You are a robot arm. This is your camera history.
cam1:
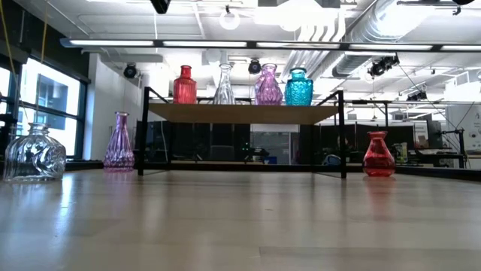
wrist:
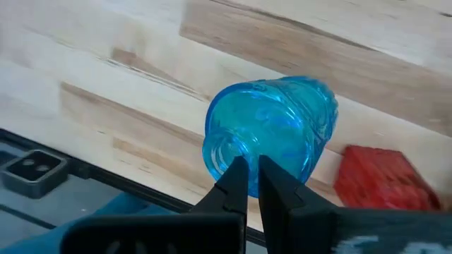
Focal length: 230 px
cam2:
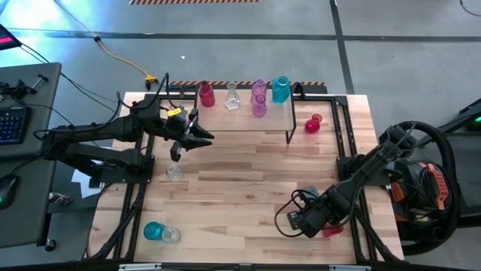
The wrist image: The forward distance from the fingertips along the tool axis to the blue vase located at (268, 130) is 1.0 centimetres.
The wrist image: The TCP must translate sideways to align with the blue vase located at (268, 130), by 0.8 centimetres right.
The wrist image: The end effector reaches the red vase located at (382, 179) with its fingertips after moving 10.9 centimetres right, 4.6 centimetres down and 5.8 centimetres forward.
